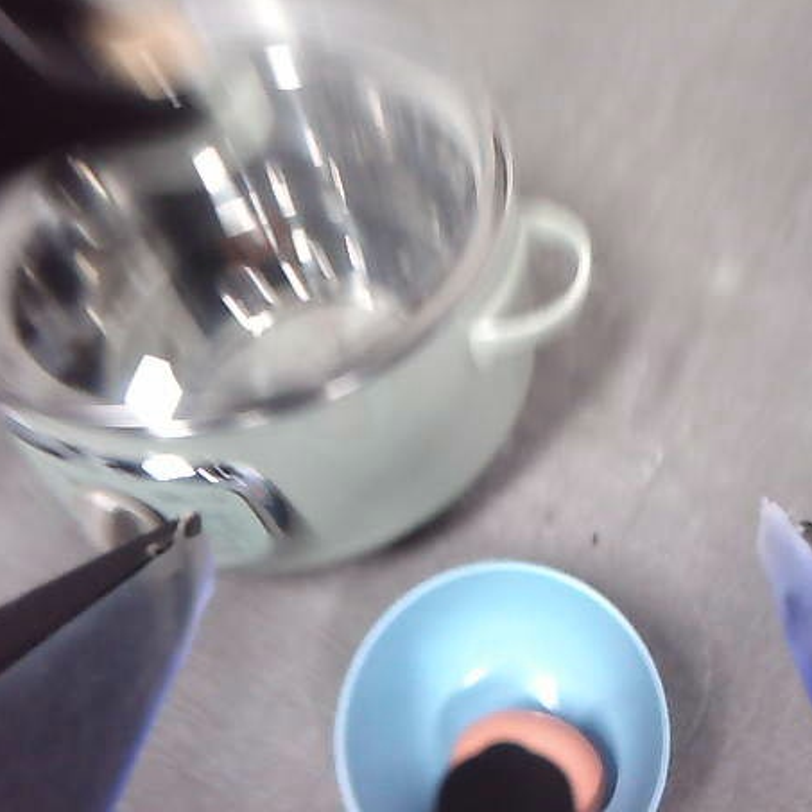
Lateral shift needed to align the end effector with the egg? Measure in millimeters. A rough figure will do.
16 right
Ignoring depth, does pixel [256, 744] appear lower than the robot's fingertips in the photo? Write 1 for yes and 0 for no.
1
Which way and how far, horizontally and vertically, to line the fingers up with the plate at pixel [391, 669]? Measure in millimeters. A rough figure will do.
40 left and 151 down
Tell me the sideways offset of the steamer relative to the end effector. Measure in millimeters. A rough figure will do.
39 left
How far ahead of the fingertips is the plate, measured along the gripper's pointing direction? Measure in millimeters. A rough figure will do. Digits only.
143
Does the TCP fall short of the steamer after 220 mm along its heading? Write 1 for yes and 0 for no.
0
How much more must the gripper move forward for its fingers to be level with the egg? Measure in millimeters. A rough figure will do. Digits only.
118
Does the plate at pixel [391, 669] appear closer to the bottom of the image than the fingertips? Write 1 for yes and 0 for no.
1
